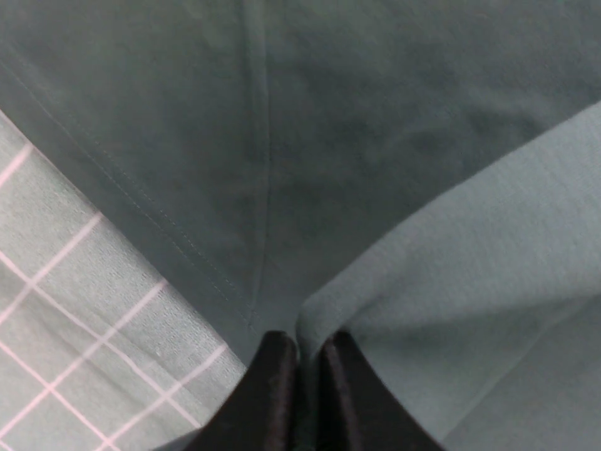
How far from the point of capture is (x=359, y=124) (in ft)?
0.701

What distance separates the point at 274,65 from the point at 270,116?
19 mm

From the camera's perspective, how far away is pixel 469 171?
0.214m

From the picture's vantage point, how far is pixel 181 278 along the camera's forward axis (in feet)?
0.801

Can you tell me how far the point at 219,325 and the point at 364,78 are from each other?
0.399 ft

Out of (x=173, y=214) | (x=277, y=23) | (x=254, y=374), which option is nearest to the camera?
(x=254, y=374)

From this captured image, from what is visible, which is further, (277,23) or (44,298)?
(44,298)

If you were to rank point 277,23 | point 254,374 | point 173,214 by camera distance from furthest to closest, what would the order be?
point 173,214
point 277,23
point 254,374

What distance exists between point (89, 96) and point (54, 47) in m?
0.022

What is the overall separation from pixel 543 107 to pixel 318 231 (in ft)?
0.310

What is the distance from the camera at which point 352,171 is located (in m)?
0.219

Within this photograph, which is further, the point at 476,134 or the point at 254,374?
the point at 476,134

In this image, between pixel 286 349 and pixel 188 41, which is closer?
pixel 286 349

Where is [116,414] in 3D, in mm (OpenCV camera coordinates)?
(-89, 91, 272)

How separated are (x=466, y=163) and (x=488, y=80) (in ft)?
0.100

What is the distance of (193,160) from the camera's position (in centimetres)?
22.6

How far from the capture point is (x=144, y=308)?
0.820ft

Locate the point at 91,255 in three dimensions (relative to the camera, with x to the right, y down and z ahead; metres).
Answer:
(-0.091, 0.013, 0.245)

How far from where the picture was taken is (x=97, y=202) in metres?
0.237

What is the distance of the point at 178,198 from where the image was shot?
0.233 m

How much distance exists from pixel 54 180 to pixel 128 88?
5.3 centimetres

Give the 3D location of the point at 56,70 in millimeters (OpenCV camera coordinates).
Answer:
(-95, -61, 222)

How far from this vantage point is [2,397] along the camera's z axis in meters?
0.279
